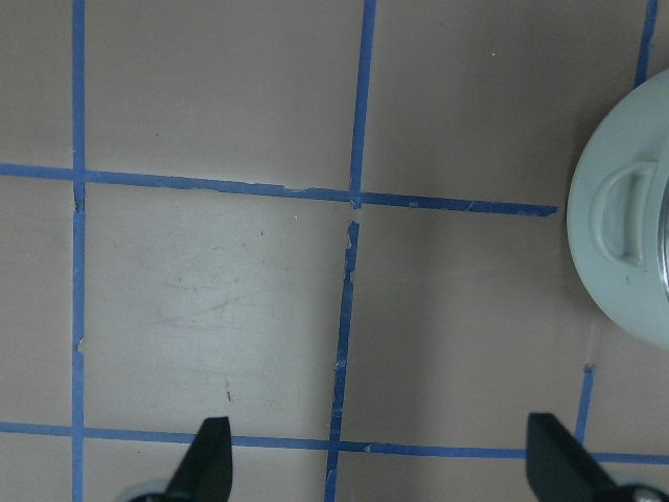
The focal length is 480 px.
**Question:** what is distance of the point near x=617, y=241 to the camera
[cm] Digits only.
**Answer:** 33.5

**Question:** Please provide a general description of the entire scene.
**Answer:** The photo shows a flat, greyish surface marked with a grid of blue lines, some of which are broken or worn. A rounded white object is partly visible at the right edge. Two dark gripper fingers extend into view from the bottom.

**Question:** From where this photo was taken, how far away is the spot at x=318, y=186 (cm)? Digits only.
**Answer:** 42.6

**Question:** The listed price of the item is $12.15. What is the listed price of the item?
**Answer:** $12.15

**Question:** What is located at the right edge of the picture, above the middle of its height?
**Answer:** It is a rounded white object with a raised, handle-like part, only partly in view.

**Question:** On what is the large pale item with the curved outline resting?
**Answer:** It is resting on the flat greyish surface.

